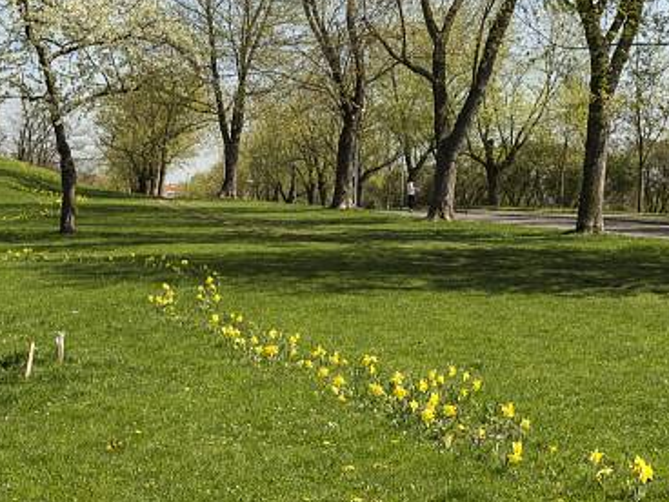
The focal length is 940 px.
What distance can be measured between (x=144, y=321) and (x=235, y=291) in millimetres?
3007

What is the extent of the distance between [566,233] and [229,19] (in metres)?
29.0

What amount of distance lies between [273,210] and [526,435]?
34129 millimetres

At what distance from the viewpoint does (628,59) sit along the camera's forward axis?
85.5ft

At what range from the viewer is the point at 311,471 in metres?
7.49

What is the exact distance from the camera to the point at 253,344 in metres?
12.0

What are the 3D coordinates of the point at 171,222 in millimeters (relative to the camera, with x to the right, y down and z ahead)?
(-5525, -1020, 33543)

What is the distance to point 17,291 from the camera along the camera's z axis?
1677cm

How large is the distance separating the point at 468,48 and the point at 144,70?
24.6 meters

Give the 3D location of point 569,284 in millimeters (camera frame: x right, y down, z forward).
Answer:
(4554, 658, 17924)

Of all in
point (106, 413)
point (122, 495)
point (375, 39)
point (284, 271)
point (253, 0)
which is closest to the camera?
point (122, 495)

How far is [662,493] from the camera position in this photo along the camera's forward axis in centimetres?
668

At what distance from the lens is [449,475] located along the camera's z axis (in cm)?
732

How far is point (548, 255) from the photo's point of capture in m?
22.9

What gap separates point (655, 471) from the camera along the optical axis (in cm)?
713

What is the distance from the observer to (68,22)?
87.9ft

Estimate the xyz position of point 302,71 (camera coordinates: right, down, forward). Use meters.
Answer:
(-1.54, -8.93, 46.97)

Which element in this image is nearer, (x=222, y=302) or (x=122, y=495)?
(x=122, y=495)

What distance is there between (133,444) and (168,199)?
145 feet

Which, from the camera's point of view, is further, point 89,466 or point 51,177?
point 51,177

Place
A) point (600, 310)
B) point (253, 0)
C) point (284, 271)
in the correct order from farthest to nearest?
point (253, 0) → point (284, 271) → point (600, 310)

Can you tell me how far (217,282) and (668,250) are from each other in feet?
40.1

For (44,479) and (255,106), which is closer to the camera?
(44,479)
